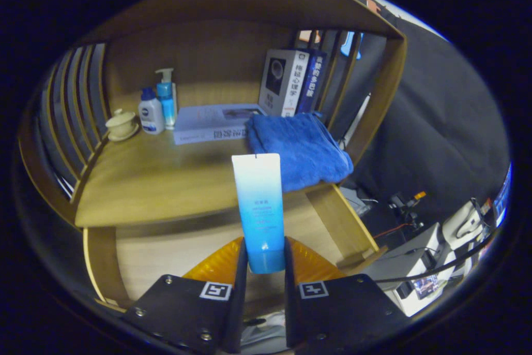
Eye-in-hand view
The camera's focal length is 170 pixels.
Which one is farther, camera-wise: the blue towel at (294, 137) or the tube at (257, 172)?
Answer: The blue towel
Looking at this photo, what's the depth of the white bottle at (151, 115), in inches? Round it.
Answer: 11 in
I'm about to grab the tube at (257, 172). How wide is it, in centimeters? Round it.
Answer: 3 cm
